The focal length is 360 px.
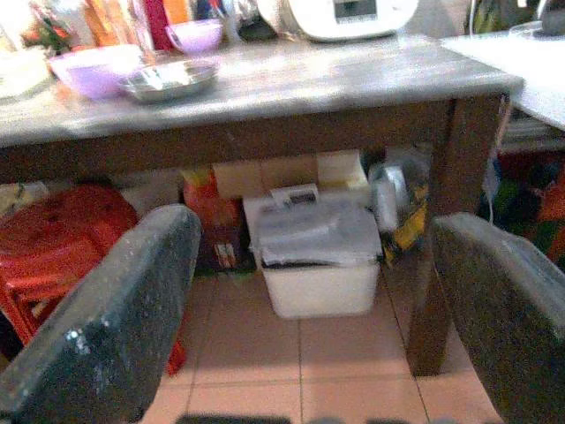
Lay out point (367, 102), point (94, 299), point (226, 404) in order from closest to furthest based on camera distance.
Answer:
point (94, 299) < point (367, 102) < point (226, 404)

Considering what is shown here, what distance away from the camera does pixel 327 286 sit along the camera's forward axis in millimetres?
961

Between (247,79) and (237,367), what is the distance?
2.400ft

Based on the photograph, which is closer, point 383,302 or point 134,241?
point 134,241

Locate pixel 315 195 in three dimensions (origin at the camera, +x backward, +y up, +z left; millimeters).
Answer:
(-1030, 30, -105)

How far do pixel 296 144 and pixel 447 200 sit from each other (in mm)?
262

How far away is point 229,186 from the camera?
1081 mm

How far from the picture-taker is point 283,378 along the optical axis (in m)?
0.902

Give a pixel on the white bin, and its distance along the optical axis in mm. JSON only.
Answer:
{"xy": [318, 257], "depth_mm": 903}

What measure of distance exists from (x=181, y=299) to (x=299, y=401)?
888 millimetres

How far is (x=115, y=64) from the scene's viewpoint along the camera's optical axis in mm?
555

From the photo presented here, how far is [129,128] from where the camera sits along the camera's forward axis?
0.487 metres

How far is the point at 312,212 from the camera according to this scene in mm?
1014

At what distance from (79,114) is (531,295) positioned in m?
0.574

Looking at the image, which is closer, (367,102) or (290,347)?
(367,102)

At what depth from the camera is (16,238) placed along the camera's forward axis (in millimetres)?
765

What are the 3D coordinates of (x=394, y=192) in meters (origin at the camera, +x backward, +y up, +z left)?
(-1.044, 0.041, -0.338)

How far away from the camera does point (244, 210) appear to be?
117.8 centimetres
